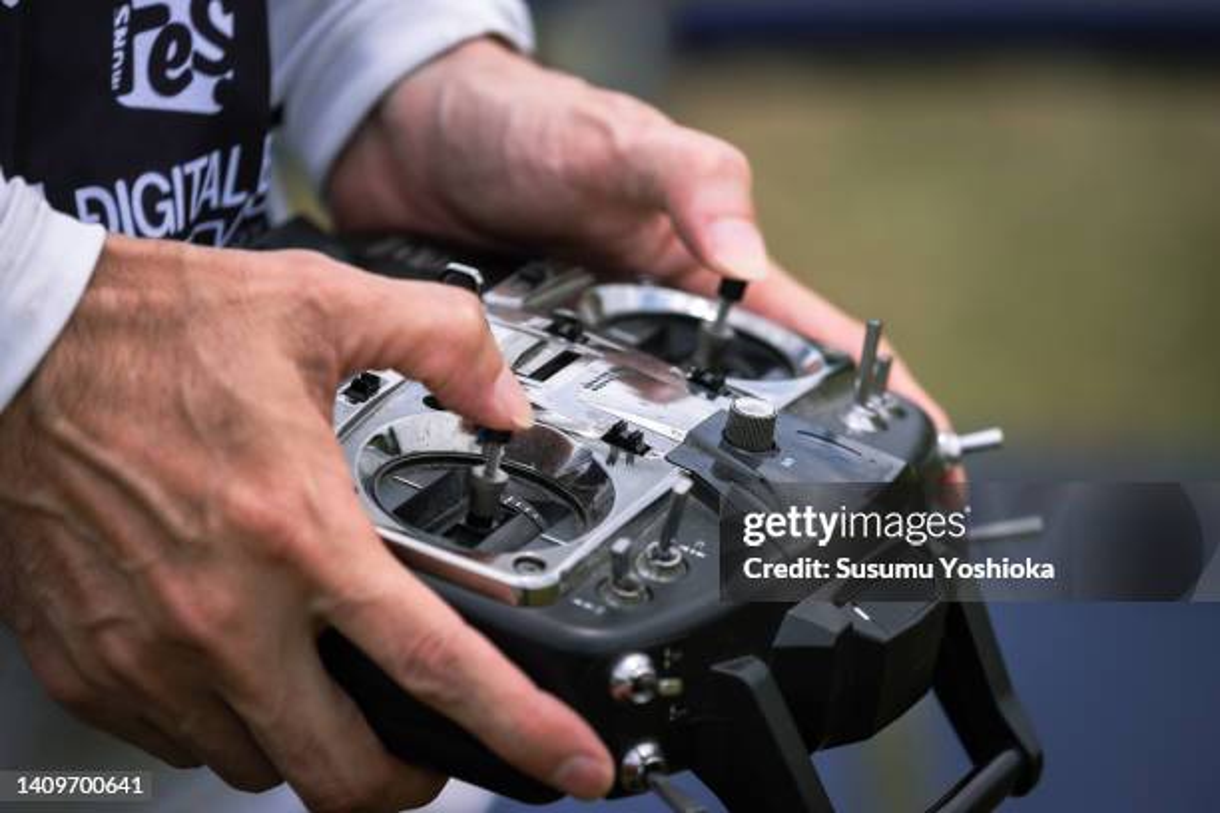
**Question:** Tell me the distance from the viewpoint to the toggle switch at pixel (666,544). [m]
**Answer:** 0.558 m

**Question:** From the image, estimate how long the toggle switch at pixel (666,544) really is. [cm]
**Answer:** 2.4 cm

